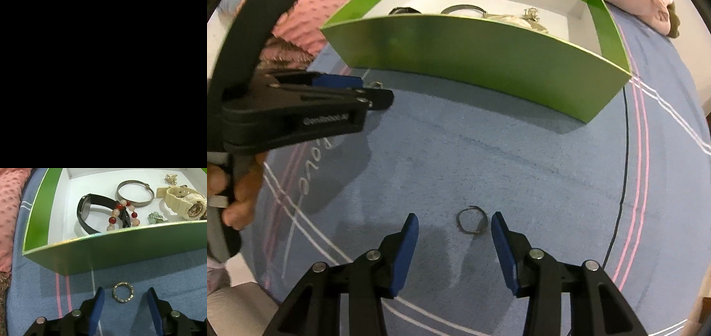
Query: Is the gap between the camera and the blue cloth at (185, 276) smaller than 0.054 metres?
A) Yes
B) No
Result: B
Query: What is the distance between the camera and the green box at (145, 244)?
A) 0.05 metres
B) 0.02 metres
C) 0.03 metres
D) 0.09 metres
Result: D
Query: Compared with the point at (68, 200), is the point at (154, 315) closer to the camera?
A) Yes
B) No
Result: A
